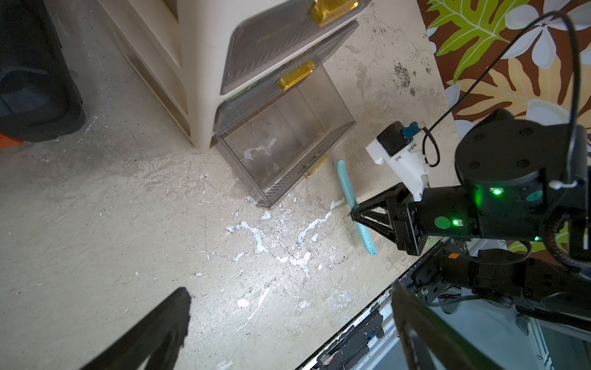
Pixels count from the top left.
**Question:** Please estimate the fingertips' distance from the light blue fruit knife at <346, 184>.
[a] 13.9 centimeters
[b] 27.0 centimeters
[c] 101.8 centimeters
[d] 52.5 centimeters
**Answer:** b

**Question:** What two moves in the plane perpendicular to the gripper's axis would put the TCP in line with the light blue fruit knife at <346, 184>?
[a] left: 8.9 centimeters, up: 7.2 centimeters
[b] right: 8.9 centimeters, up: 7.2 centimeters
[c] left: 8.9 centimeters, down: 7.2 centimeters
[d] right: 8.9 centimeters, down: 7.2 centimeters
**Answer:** d

